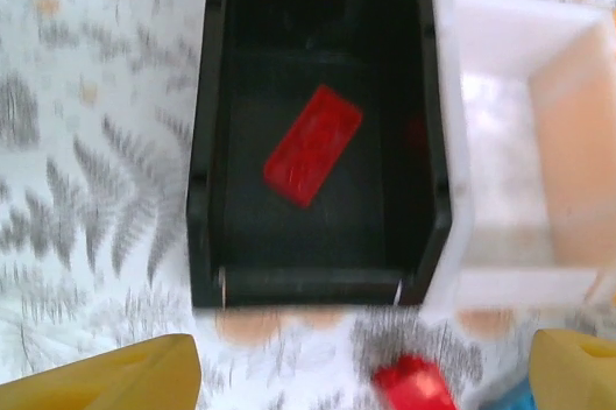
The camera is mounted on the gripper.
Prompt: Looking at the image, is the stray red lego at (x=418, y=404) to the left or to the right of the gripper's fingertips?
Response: right

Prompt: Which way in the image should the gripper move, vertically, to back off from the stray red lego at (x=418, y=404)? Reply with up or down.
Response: up

